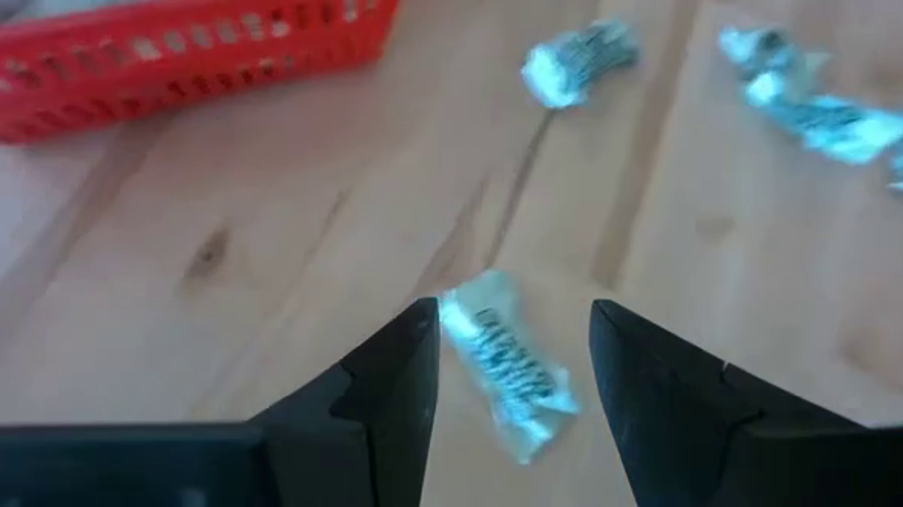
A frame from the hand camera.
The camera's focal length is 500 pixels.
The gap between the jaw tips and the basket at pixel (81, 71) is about 0.130 meters.
